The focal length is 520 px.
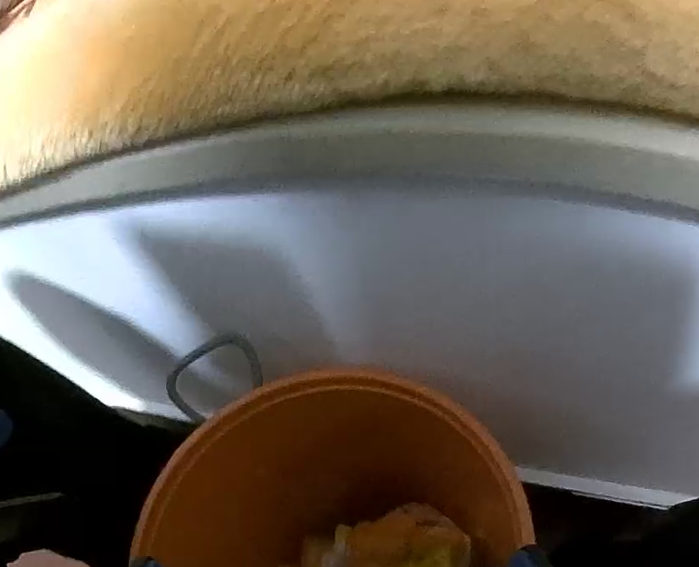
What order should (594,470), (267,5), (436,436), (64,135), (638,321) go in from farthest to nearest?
(594,470) > (436,436) > (638,321) > (64,135) > (267,5)

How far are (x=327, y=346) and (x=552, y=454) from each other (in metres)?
0.197

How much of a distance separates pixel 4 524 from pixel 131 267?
217 mm

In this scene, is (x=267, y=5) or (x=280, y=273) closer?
(x=267, y=5)

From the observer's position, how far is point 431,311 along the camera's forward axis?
0.271 m

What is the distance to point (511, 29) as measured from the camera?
0.118 meters

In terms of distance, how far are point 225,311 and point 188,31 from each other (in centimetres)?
21.2

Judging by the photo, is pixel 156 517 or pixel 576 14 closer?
pixel 576 14

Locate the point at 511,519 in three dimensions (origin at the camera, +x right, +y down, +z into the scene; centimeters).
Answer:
(8.9, 12.2, 24.9)

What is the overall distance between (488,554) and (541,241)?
0.266 metres

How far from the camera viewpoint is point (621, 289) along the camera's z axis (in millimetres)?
210

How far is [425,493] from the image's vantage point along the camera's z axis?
0.400 m

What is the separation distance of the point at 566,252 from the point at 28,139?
0.227 m

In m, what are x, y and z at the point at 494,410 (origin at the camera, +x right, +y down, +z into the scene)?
(0.100, 0.083, 0.340)

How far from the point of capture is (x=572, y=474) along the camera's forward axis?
0.384 meters

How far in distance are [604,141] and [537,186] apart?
4.3 centimetres

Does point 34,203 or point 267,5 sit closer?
point 267,5

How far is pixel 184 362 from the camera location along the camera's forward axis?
414mm

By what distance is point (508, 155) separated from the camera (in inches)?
6.13

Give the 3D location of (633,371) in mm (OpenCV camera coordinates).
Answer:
(154, 39, 253)

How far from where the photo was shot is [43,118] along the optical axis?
17.9 cm

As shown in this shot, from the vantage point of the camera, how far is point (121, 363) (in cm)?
46.1

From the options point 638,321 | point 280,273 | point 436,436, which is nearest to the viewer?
point 638,321
